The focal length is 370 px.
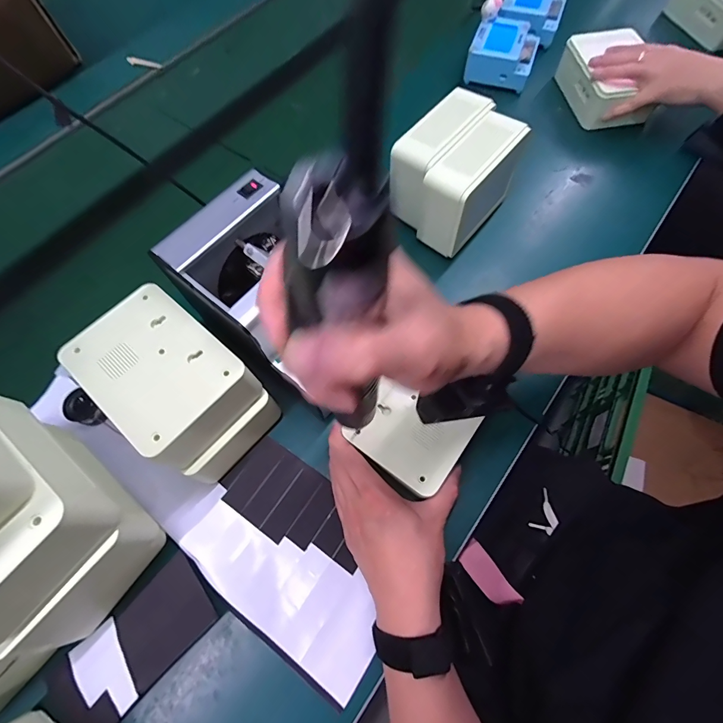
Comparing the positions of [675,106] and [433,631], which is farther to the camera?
[675,106]

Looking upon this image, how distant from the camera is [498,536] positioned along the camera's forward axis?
1.491ft

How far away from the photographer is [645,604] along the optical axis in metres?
0.302

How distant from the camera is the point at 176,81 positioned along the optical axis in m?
0.620

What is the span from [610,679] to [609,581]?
0.074 meters

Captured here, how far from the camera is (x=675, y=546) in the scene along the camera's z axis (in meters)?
0.304

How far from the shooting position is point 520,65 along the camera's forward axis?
1.859ft

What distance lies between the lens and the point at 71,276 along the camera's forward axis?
0.589m

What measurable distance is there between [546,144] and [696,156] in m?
0.201

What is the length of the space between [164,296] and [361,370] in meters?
0.273

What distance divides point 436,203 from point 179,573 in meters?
0.455

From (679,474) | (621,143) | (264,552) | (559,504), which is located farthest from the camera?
(679,474)

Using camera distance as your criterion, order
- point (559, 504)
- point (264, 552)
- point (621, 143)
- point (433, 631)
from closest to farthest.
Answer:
1. point (433, 631)
2. point (264, 552)
3. point (559, 504)
4. point (621, 143)

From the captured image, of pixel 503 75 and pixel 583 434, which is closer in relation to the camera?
pixel 503 75

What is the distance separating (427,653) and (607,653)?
0.164m

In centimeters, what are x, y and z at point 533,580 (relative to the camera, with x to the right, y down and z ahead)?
(19.1, 24.2, 41.0)

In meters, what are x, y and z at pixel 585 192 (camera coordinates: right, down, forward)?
(0.304, -0.229, 0.503)

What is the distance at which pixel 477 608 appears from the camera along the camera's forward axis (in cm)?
38.8

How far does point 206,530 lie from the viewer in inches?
13.91

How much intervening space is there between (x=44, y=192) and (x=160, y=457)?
540 millimetres

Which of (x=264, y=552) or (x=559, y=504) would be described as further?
(x=559, y=504)

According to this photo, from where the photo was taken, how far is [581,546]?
0.387 m

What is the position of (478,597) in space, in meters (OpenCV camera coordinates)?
(0.125, 0.253, 0.397)
